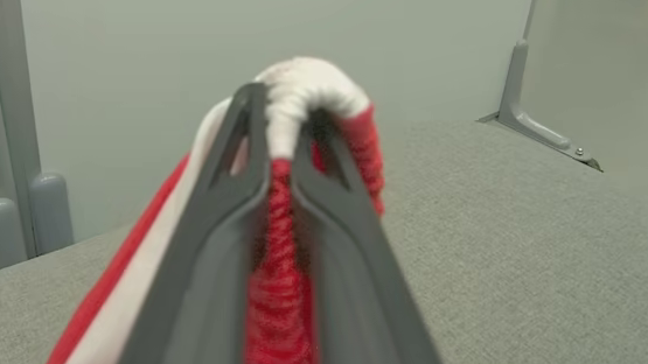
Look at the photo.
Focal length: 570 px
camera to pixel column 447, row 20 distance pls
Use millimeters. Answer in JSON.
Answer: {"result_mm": 934}
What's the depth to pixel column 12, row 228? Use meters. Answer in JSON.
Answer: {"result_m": 0.583}
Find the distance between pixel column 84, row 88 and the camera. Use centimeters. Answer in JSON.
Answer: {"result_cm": 59.1}
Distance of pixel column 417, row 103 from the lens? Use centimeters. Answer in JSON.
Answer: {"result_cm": 99.8}
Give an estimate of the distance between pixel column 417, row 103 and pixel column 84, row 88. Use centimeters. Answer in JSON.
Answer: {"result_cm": 58.5}
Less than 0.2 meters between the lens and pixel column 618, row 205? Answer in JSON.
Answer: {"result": false}
